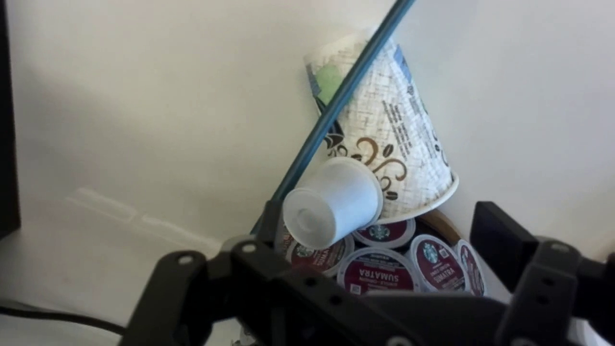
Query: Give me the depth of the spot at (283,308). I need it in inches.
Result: 4 inches
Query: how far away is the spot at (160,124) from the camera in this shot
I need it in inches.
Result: 13 inches
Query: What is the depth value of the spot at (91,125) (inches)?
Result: 13 inches
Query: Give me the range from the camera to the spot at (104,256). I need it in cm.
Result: 41 centimeters
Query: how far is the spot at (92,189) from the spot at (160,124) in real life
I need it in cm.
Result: 12 centimeters
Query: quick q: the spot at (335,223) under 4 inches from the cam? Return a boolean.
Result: false
